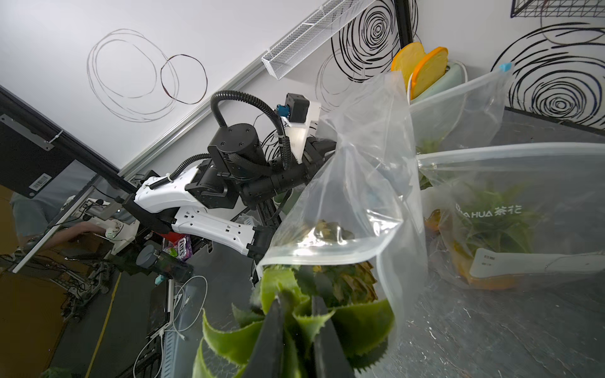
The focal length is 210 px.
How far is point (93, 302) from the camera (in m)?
2.56
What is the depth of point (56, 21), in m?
0.46
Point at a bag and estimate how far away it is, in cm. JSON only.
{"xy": [520, 196], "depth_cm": 24.2}
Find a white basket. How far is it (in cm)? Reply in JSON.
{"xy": [337, 12], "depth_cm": 60.8}
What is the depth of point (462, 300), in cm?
39.9
